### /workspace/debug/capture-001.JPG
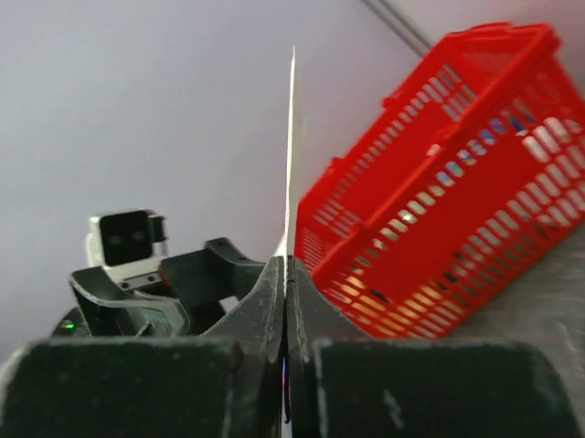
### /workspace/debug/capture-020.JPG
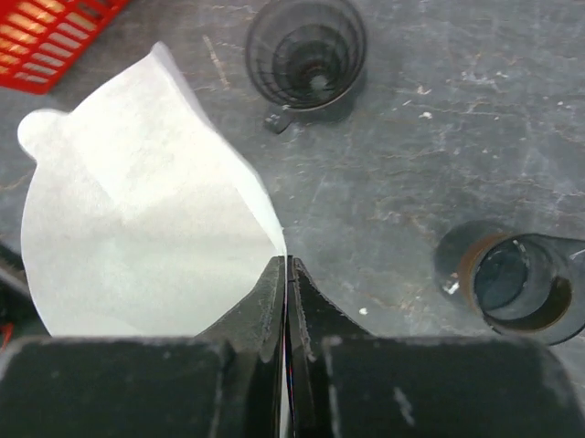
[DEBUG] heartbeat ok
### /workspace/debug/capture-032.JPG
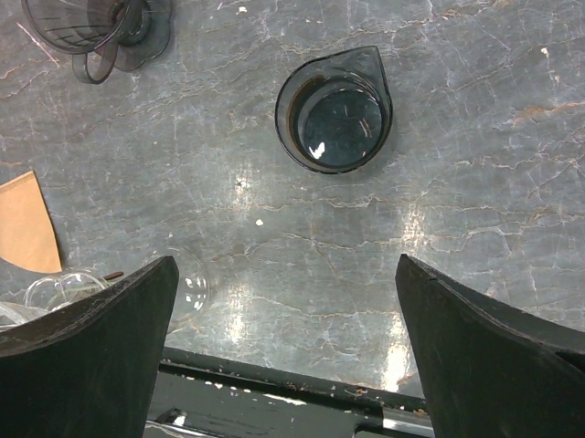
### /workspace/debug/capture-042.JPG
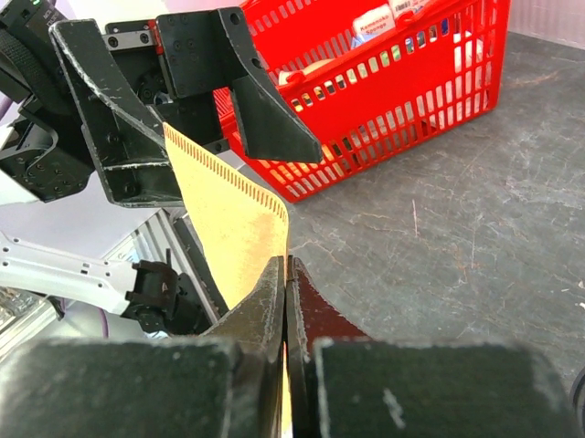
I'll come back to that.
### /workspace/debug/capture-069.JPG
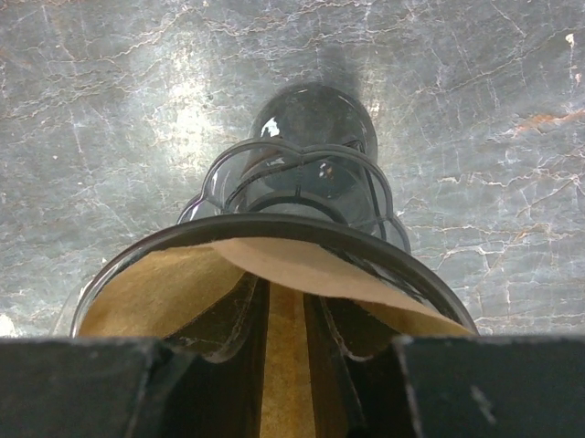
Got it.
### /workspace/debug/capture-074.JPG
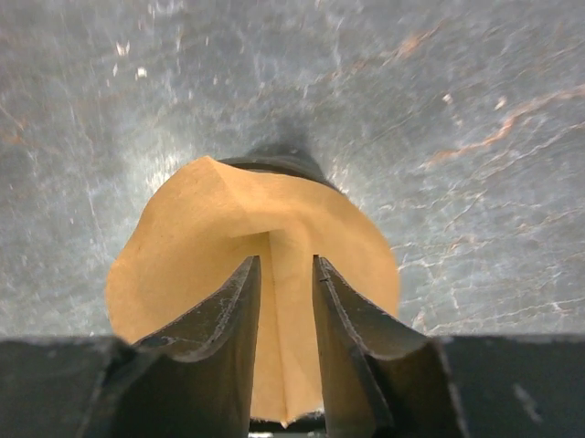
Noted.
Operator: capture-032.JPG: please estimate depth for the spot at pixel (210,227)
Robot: Approximately 40.3 cm.
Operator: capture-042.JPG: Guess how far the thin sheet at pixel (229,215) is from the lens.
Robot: 15.3 cm, roughly.
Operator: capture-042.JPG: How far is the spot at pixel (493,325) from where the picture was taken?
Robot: 46.5 cm, roughly.
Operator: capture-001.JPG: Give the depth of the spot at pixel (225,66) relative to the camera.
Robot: It's about 73.1 cm away.
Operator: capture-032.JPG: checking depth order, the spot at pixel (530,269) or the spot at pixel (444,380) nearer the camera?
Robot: That's the spot at pixel (444,380).
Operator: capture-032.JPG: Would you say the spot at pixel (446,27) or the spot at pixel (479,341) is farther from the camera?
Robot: It's the spot at pixel (446,27).
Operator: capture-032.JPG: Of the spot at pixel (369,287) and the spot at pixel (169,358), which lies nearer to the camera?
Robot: The spot at pixel (369,287) is the nearer one.
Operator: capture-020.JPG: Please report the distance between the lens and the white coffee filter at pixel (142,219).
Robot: About 12.0 cm from the camera.
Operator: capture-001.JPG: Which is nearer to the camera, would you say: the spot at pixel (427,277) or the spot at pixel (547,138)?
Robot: Looks like the spot at pixel (547,138).
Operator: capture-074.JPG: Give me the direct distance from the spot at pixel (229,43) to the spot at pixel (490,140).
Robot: I'd say 24.6 cm.
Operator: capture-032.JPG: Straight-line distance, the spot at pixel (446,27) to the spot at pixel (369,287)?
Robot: About 24.2 cm.
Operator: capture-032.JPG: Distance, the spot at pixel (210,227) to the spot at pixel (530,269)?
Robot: It comes to 30.1 cm.
